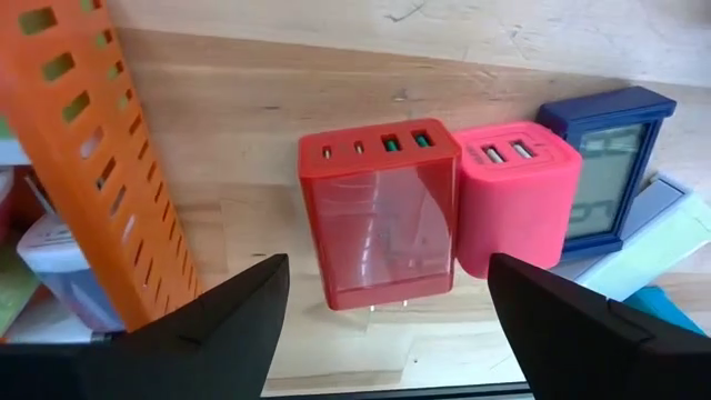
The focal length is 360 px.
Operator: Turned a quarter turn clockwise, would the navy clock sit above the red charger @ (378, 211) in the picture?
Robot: No
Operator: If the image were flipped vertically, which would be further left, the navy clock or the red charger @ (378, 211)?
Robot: The red charger
